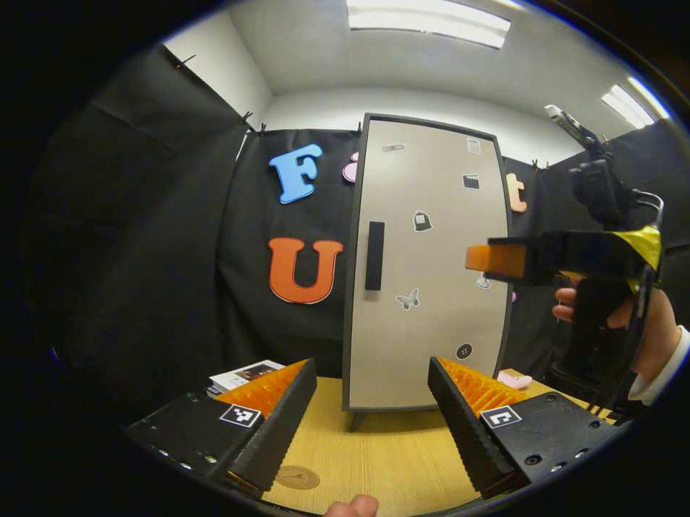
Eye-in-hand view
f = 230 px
**Question:** How far apart, point to point, are the cabinet @ <428, 286> and the spot at pixel <451, 120>? Give it in mm.
**Answer:** 1478 mm

**Question:** Need depth of the cabinet @ <428, 286> from the camera. Give it in mm.
**Answer:** 436 mm

**Question:** I want to know how far the spot at pixel <468, 363> is from the camera. Give it in mm.
**Answer:** 413 mm

**Question:** what is distance of the spot at pixel <241, 265> to the camera
Give it in mm.
**Answer:** 876 mm

**Question:** Depth check: is the spot at pixel <296, 137> in front of the spot at pixel <373, 292> from the camera's point of view?
**Answer:** No

**Question:** distance the spot at pixel <315, 123> and the spot at pixel <241, 265>
Give it in mm.
**Answer:** 1197 mm

